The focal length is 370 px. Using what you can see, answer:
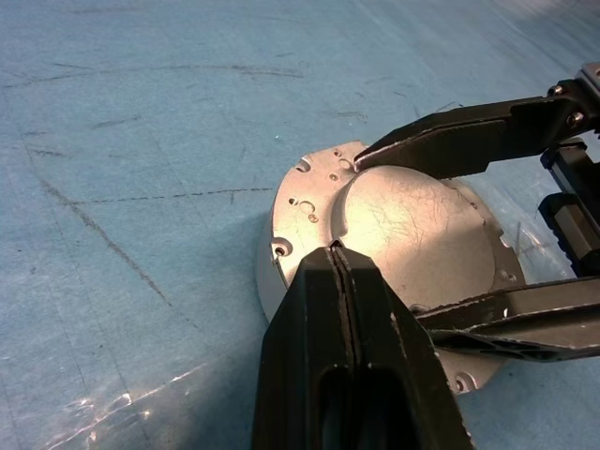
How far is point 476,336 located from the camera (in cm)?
9.0

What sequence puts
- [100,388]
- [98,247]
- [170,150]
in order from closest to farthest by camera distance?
[100,388] < [98,247] < [170,150]

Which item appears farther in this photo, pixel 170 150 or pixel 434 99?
pixel 434 99

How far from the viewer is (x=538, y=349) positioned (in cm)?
9.0

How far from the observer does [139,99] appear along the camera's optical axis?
0.17 m

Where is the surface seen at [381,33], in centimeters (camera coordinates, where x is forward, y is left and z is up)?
(30.1, -6.7, 16.1)

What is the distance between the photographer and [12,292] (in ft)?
0.35

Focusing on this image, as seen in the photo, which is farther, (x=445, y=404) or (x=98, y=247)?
(x=98, y=247)

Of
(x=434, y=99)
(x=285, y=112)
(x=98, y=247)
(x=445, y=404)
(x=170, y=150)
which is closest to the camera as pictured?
(x=445, y=404)

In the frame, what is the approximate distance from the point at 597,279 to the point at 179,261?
0.401 ft

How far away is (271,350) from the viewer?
0.07 metres

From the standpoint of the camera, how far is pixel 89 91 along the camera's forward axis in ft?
0.53

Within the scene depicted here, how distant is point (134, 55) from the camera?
0.18 meters

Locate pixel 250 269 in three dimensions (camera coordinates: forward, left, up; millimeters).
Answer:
(138, 18, -16)

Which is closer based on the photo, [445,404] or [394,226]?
[445,404]

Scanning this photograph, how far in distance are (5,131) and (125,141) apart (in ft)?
0.13

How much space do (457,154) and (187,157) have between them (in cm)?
10.8

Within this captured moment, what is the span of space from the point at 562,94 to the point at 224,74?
156mm

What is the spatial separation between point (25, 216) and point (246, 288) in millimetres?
77

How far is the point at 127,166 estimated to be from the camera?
14.5 centimetres

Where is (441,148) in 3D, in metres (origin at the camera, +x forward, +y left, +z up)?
(0.129, -0.050, 0.028)

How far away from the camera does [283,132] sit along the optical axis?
0.19 meters

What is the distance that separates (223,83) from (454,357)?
0.552ft
